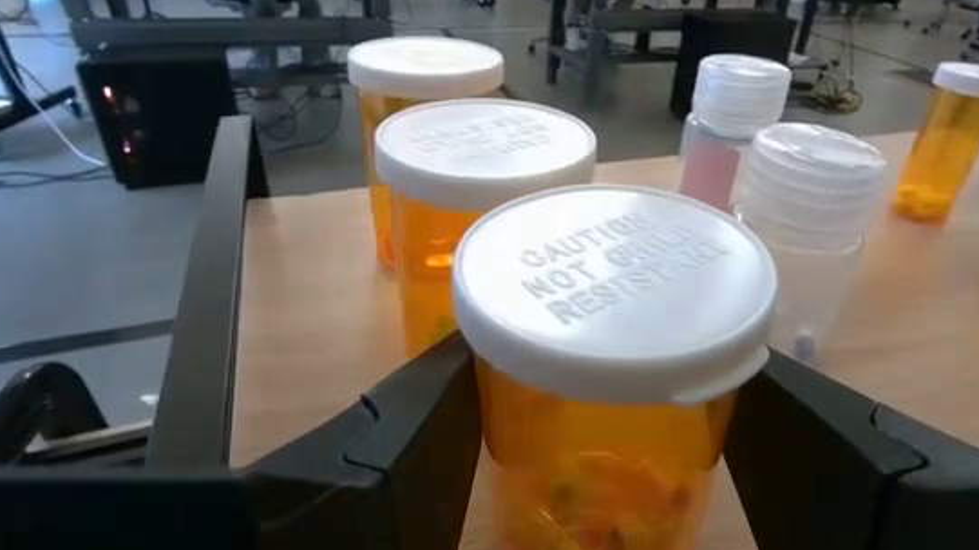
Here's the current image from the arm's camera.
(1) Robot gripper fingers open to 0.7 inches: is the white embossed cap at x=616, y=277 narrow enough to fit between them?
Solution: No
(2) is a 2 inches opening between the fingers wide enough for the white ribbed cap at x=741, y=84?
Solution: Yes
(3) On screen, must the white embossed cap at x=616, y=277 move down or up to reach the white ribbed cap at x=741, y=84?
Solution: Up
